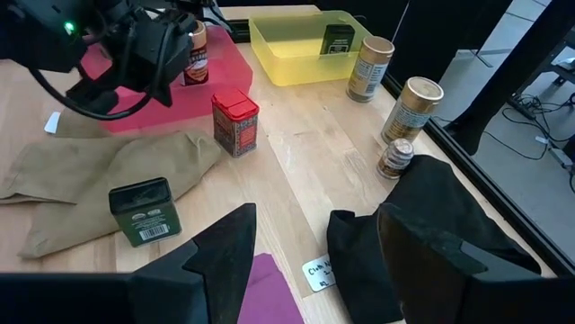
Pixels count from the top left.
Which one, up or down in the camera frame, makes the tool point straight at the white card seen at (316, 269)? Nudge it down.
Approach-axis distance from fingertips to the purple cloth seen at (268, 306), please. 12.9cm more.
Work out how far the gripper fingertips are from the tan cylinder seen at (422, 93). 40.6cm, roughly.
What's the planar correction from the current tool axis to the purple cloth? You'd go 3.3cm to the left and 18.3cm down.
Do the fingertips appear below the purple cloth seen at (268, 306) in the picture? No.
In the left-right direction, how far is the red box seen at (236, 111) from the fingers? Something like 8.5cm to the left.
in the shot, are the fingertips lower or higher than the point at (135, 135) In the shot, the fingertips appear lower than the point at (135, 135).
